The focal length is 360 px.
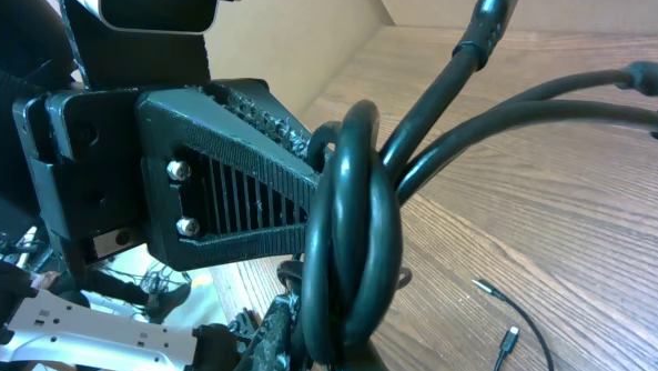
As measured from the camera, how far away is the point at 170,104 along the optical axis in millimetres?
110

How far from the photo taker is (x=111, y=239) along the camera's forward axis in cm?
13.1

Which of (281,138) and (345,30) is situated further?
(345,30)

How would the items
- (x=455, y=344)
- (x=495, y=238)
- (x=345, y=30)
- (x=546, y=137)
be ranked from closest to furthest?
(x=455, y=344), (x=495, y=238), (x=546, y=137), (x=345, y=30)

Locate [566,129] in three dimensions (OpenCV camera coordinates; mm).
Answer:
(339, -80, 514)

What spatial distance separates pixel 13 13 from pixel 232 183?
0.409 ft

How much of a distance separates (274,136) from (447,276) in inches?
17.38

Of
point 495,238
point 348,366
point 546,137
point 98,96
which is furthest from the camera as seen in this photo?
point 546,137

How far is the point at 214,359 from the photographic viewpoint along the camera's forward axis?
46.1 cm

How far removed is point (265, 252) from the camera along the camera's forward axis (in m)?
0.119

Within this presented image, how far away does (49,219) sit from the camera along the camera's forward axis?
0.391 feet

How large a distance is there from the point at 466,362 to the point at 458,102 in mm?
450

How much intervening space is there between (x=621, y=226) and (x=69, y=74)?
1.714ft

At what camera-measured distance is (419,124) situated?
0.078m

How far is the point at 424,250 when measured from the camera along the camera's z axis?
541mm

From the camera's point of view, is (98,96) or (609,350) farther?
(609,350)

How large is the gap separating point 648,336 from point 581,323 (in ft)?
0.168

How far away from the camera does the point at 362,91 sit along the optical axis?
2.973ft

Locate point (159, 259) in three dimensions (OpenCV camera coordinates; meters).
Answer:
(-0.066, 0.028, 0.138)

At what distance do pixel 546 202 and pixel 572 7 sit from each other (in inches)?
13.37

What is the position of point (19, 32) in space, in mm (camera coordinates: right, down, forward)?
(-131, -64, 149)

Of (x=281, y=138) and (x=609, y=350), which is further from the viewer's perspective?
(x=609, y=350)

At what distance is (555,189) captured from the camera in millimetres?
475
